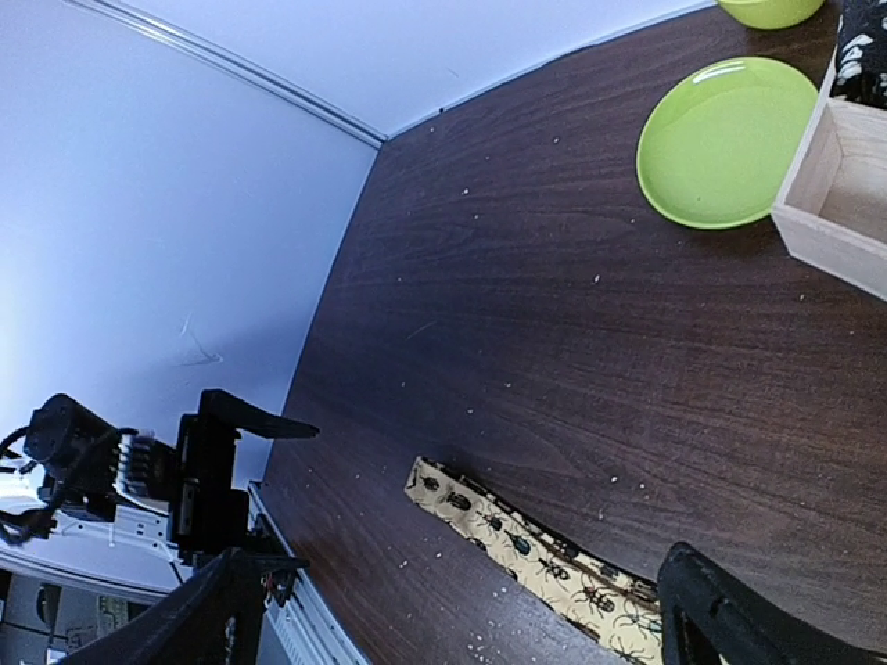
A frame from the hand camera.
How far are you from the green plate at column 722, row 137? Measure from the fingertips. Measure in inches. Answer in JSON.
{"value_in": 13}
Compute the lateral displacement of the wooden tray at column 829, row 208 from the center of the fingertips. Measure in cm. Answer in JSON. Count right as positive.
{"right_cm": 22}
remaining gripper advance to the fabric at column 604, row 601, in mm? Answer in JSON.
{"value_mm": 92}
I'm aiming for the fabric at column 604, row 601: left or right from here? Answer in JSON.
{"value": "right"}
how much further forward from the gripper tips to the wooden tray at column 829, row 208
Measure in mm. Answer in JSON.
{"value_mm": 160}
